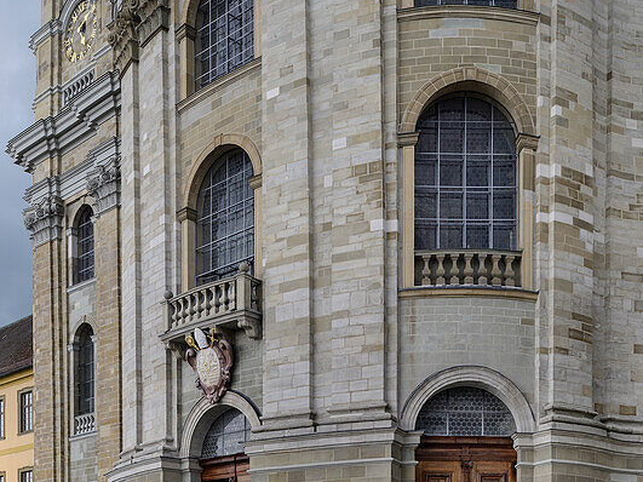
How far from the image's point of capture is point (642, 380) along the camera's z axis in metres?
22.8

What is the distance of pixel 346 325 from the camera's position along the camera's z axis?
2243 centimetres

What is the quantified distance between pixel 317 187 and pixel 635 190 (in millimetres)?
6309

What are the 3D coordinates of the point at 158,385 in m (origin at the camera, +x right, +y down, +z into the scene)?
(-3.69, 3.26, 26.40)

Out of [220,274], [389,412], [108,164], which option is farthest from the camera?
[108,164]

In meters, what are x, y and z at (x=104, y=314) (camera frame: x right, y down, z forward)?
(-6.14, 2.08, 33.25)

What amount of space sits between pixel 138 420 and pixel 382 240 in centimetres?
844

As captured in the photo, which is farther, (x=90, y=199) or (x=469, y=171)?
(x=90, y=199)

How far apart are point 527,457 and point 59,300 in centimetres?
1972

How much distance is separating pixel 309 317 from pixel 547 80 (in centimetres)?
651

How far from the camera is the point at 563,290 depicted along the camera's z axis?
72.8 feet

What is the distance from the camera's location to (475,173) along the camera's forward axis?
915 inches

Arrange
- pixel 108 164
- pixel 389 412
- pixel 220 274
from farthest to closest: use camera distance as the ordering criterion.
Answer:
1. pixel 108 164
2. pixel 220 274
3. pixel 389 412

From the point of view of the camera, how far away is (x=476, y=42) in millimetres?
23054

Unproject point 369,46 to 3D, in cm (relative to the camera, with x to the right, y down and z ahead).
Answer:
(94, -378, 2318)

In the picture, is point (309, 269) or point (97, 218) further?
point (97, 218)

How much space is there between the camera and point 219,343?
80.3 feet

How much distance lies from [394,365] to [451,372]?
107cm

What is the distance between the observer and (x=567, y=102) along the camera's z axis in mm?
22940

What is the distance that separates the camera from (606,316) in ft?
75.2

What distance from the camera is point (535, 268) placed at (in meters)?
22.4

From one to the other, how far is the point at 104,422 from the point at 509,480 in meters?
13.8
